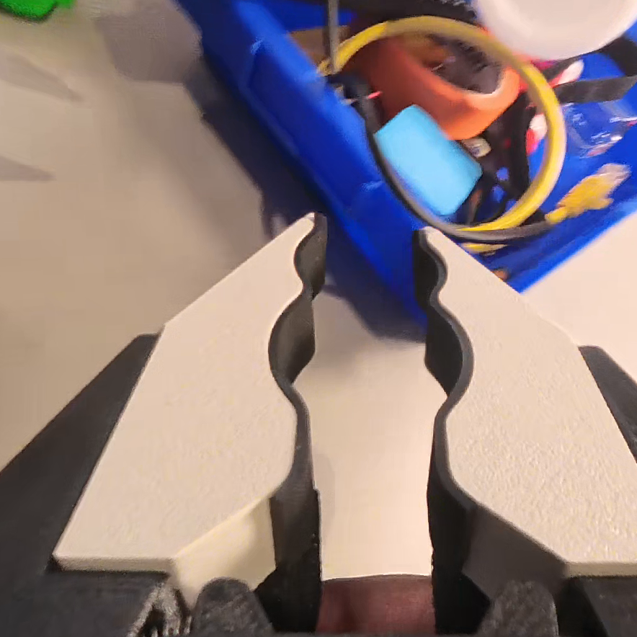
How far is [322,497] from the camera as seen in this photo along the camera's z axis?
7.61 inches

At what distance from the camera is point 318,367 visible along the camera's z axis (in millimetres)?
218

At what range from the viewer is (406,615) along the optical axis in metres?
0.112

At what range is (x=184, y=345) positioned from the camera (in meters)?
0.095

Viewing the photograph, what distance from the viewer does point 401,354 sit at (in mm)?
236

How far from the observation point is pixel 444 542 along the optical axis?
3.07 inches

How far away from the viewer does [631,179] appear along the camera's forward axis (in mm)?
395

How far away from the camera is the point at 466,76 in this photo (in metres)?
0.338
